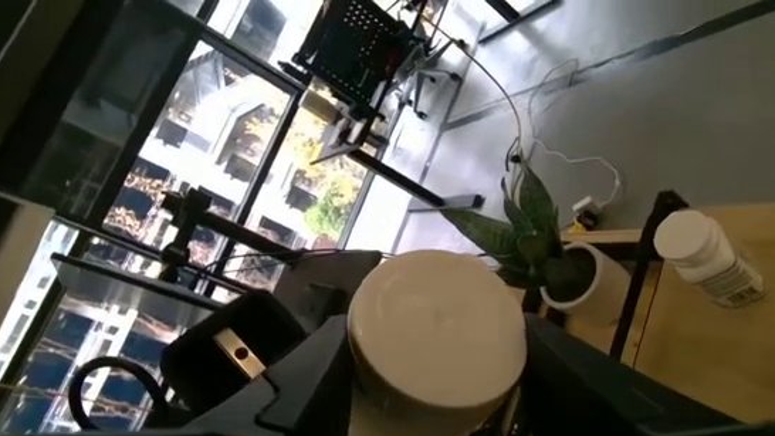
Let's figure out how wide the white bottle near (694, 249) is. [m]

0.038

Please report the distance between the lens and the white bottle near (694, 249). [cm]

31.6

